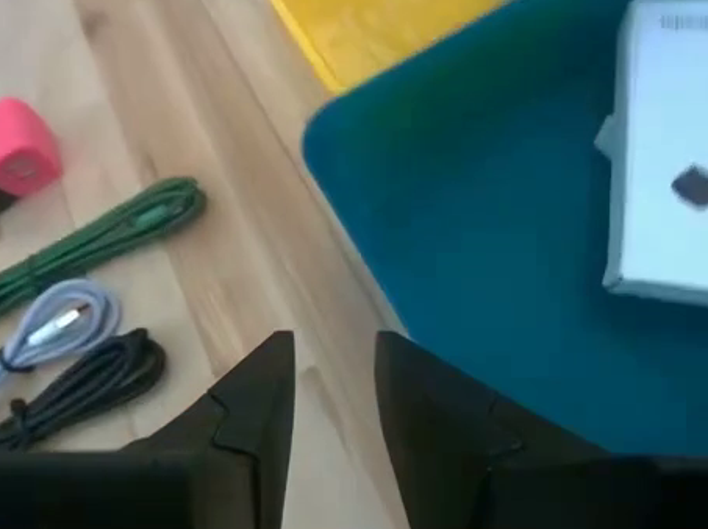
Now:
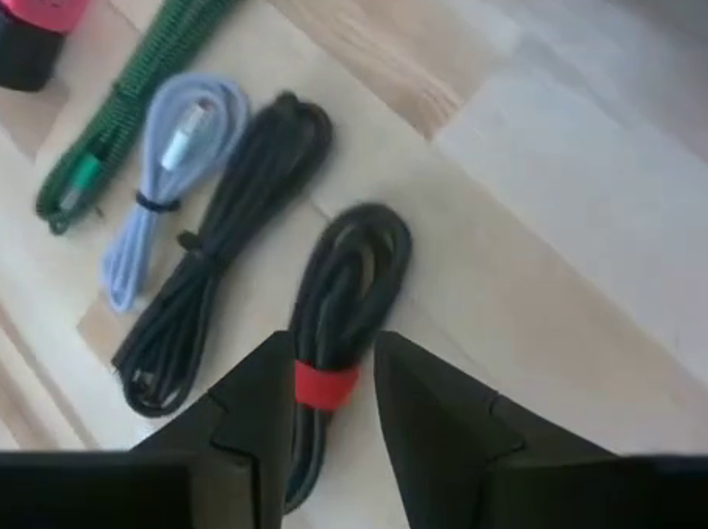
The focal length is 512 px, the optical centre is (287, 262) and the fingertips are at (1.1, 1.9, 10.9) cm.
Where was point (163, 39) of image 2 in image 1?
[83, 244]
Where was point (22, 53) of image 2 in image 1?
out of view
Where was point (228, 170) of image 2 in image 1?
[75, 367]
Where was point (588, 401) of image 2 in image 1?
out of view
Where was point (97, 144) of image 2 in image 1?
out of view
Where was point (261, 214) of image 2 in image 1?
[84, 412]
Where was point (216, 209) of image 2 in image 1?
[52, 392]
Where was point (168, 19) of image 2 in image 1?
[93, 233]
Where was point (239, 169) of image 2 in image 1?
[84, 370]
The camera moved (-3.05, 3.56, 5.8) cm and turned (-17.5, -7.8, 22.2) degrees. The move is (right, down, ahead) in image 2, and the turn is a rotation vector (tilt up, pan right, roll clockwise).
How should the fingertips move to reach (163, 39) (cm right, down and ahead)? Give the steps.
In image 1: (83, 244)
Lens distortion: small
Corrected for the turn = (83, 244) rotated by (17.5, 7.8, -22.2) degrees = (132, 156)
Disparity in y = 156 - 39 = 117 px
Pixels from centre = 156 - 262 = -106 px
Depth = (focal length * move down - pixels from centre * move ahead) / disparity = (512 * 3.56 - (-106) * 5.8) / 117 = (1822.72 - (-614.8)) / 117 = 2437.52 / 117 = 20.8 cm
Right of the camera = (x - centre x) * depth / focal length = (163 - 287) * 20.8 / 512 = -5.0 cm
Down from the camera = (y - centre y) * depth / focal length = (39 - 262) * 20.8 / 512 = -9.1 cm
Offset = (right, down, depth) - fingertips = (-5.0, -9.1, 20.8) - (1.1, 1.9, 10.9) = (-6.1, -11.0, 9.9) cm
If I closed now, would that point be between the fingertips? no
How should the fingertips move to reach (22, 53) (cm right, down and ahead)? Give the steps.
In image 1: out of view, so can't triangulate
Estimated depth: about 22.6 cm
Right of the camera = (x - centre x) * depth / focal length = (22 - 287) * 22.6 / 512 = -11.7 cm
Down from the camera = (y - centre y) * depth / focal length = (53 - 262) * 22.6 / 512 = -9.2 cm
Offset = (right, down, depth) - fingertips = (-11.7, -9.2, 22.6) - (1.1, 1.9, 10.9) = (-12.8, -11.1, 11.7) cm
If I closed now, would that point be between the fingertips? no
